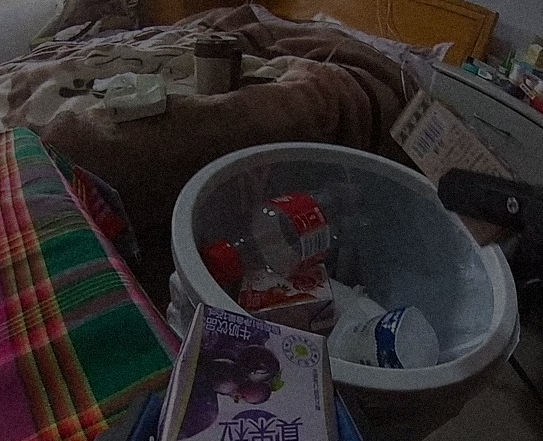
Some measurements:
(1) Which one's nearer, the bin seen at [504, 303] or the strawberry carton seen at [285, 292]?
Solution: Out of the bin seen at [504, 303] and the strawberry carton seen at [285, 292], closest to the camera is the bin.
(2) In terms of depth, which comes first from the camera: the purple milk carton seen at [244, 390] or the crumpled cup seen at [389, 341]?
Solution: Measured from the camera, the closer of the purple milk carton seen at [244, 390] and the crumpled cup seen at [389, 341] is the purple milk carton.
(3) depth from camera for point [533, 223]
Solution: The range from the camera to point [533, 223] is 9.0 cm.
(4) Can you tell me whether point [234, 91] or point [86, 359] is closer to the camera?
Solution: Of point [234, 91] and point [86, 359], the camera is closer to point [86, 359].
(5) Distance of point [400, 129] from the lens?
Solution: Along the camera's viewing axis, point [400, 129] is 15.3 cm out.
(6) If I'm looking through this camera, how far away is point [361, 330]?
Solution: Point [361, 330] is at a depth of 22.0 cm.
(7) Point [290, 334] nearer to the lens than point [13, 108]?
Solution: yes
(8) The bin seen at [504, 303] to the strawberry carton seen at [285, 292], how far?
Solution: The straight-line distance between the bin seen at [504, 303] and the strawberry carton seen at [285, 292] is 15.6 cm.
